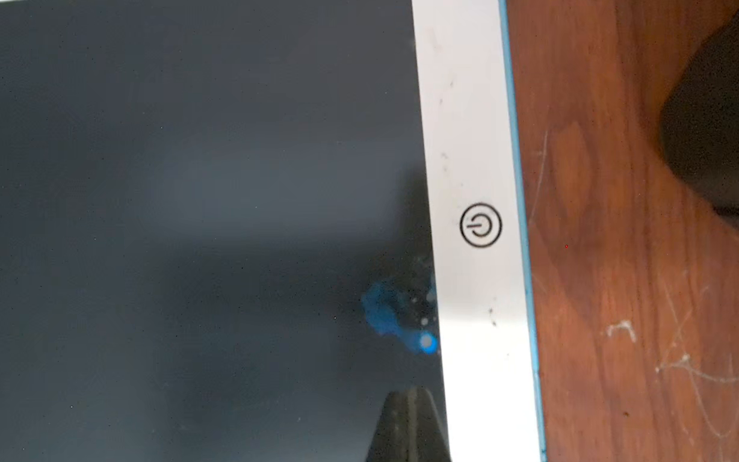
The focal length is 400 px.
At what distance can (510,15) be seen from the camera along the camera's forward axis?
0.398 feet

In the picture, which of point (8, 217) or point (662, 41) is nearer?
point (662, 41)

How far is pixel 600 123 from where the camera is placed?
0.12m

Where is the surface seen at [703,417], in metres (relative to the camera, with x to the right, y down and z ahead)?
(0.106, 0.055, 0.122)

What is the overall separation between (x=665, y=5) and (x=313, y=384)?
160 mm

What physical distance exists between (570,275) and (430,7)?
0.302ft

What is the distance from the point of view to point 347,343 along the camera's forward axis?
13.5 cm

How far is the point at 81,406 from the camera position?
0.485 ft

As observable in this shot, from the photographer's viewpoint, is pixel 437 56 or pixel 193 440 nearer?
pixel 437 56

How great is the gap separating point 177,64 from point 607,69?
139 mm

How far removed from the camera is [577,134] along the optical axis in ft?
0.40

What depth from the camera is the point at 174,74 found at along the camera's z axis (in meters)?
0.14

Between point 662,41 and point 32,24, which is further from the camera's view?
point 32,24

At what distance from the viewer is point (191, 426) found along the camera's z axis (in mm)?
143

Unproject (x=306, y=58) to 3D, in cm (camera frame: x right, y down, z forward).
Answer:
(-2.0, -5.2, 13.0)

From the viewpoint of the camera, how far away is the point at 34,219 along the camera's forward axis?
146 millimetres

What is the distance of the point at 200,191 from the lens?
0.451 feet

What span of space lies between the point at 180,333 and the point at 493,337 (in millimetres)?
100

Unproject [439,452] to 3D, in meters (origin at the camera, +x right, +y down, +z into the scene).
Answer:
(0.013, 0.038, 0.078)

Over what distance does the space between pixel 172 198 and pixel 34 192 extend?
46 mm

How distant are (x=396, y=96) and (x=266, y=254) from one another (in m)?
0.06
